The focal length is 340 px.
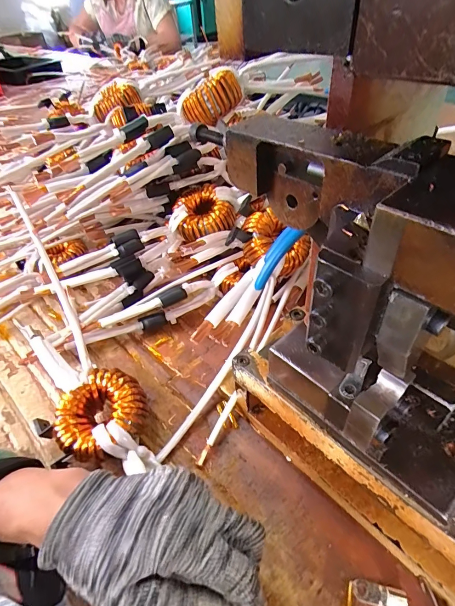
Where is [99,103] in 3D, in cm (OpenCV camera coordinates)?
(-20.4, -31.7, 54.7)

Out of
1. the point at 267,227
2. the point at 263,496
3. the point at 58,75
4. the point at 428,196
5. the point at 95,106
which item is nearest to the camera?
the point at 428,196

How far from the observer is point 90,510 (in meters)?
0.20

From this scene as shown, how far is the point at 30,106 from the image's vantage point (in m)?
1.11

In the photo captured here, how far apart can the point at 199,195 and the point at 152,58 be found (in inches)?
44.95

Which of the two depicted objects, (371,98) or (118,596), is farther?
(371,98)

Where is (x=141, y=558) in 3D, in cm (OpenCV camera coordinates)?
(-4.4, 12.9, 17.4)

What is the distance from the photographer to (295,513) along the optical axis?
0.28 metres

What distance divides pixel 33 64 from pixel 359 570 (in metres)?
1.84

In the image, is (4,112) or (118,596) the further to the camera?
(4,112)

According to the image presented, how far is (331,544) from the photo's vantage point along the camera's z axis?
0.849 ft

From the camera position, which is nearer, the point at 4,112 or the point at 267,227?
the point at 267,227

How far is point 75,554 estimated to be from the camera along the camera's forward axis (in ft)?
0.61

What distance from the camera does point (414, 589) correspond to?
23.6 cm

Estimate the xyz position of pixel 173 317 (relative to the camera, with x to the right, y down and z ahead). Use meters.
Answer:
(-0.066, 0.018, 0.418)

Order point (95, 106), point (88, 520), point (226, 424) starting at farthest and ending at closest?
point (95, 106), point (226, 424), point (88, 520)

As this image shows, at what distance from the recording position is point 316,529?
0.872 feet

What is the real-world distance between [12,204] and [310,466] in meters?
0.55

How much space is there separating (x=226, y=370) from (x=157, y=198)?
0.27 meters

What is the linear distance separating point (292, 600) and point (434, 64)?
0.31 metres

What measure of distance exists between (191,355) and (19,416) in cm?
18.6

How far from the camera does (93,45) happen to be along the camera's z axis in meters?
1.59

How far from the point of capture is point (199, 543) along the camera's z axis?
0.18m
